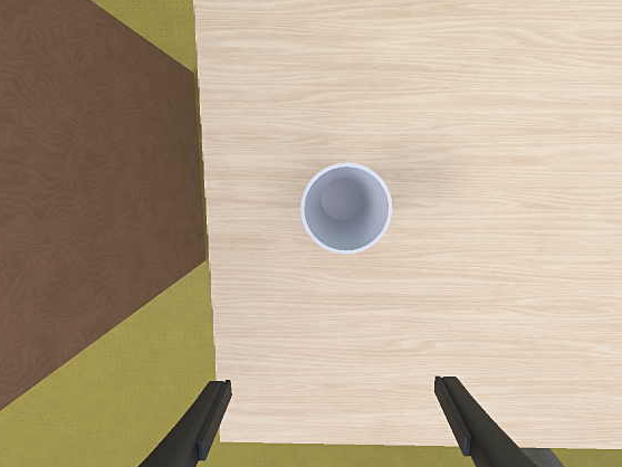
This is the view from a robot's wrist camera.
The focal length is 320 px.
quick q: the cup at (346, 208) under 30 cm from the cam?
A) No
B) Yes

A) No

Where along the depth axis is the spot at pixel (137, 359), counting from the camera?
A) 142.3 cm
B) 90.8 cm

A) 142.3 cm

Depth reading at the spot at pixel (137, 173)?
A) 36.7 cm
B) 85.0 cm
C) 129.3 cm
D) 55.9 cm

B) 85.0 cm

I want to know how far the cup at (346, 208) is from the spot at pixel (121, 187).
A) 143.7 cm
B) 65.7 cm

B) 65.7 cm

